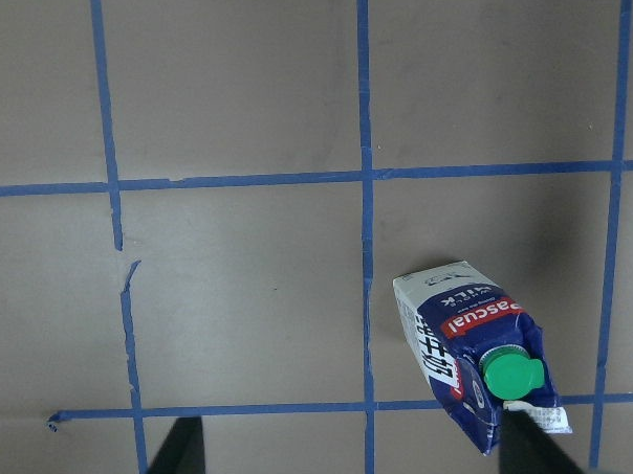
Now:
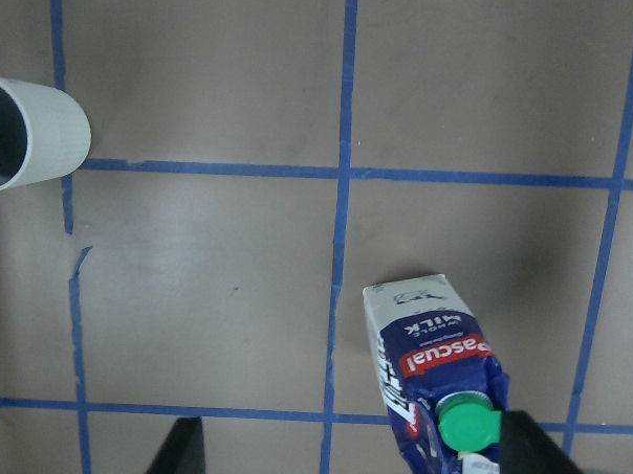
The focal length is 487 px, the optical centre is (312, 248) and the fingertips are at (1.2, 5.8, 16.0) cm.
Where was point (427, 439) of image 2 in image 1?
[473, 396]
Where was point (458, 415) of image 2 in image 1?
[500, 366]
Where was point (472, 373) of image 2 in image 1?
[508, 328]
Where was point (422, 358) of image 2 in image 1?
[462, 321]
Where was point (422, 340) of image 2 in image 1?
[459, 308]
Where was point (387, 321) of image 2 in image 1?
[422, 300]
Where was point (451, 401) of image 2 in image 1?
[492, 354]
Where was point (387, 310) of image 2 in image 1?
[420, 291]
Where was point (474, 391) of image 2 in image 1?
[512, 345]
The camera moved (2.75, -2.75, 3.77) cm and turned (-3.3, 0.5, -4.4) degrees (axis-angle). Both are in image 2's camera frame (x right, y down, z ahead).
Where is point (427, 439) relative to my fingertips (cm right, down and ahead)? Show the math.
Same point in image 1: (473, 396)
Lens distortion: small
With the camera's turn undone = (473, 396) rotated by (3.3, -0.5, 4.4) degrees = (455, 377)
Parallax in y = 377 - 439 = -62 px
Pixels from centre = 377 - 248 = 129 px
Depth = (focal length · move down - pixels from centre · move ahead) / parallax = (487 · (-2.75) - 129 · 3.77) / (-62) = (-1339.25 - 486.33) / (-62) = -1825.58 / (-62) = 29.4 cm
Right of the camera = (x - centre x) · depth / focal length = (427 - 312) · 29.4 / 487 = 6.9 cm
Down from the camera = (y - centre y) · depth / focal length = (439 - 248) · 29.4 / 487 = 11.5 cm
From the fingertips = (right, down, depth) - fingertips = (6.9, 11.5, 29.4) - (1.2, 5.8, 16.0) = (5.7, 5.7, 13.4) cm
Would closing now pinch that exact spot? no
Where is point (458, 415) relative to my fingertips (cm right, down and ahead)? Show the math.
Same point in image 1: (500, 366)
Lens distortion: small
With the camera's turn undone = (500, 366) rotated by (3.3, -0.5, 4.4) degrees = (484, 350)
Parallax in y = 350 - 415 = -65 px
Pixels from centre = 350 - 248 = 102 px
Depth = (focal length · move down - pixels from centre · move ahead) / parallax = (487 · (-2.75) - 102 · 3.77) / (-65) = (-1339.25 - 384.54) / (-65) = -1723.79 / (-65) = 26.5 cm
Right of the camera = (x - centre x) · depth / focal length = (458 - 312) · 26.5 / 487 = 7.9 cm
Down from the camera = (y - centre y) · depth / focal length = (415 - 248) · 26.5 / 487 = 9.1 cm
From the fingertips = (right, down, depth) - fingertips = (7.9, 9.1, 26.5) - (1.2, 5.8, 16.0) = (6.7, 3.3, 10.5) cm
Would closing now pinch that exact spot? no
